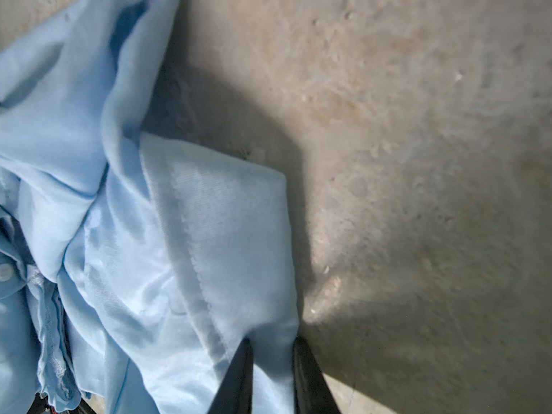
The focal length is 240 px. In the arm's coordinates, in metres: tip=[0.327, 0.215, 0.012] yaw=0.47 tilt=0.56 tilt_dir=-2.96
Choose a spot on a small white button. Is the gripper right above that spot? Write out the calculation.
Small white button: pixel (3, 271)
Where the gripper would land: (268, 352)
Offset right in the image ≈ -0.188 m
Offset up in the image ≈ -0.008 m (measured parallel to the ground, though from here the point appears above the landing spot)
Image right, in the arm's axes = (cos(yaw), sin(yaw)) = (cos(0.47), sin(0.47)) = (0.892, 0.453)
Image up, in the arm's axes = (-sin(yaw), cos(yaw)) = (-0.453, 0.892)
Move = offset right × image right + offset up × image up = -0.188 × (0.892, 0.453) + (-0.008) × (-0.453, 0.892) = (-0.164, -0.092) m
Target = tip + move = (0.327, 0.215) + (-0.164, -0.092) = (0.163, 0.123) m
Distance to move = √((-0.164)² + (-0.092)²) = 0.188 m
Lined up (within 0.02 m)? 0.188 ≥ 0.02, so no
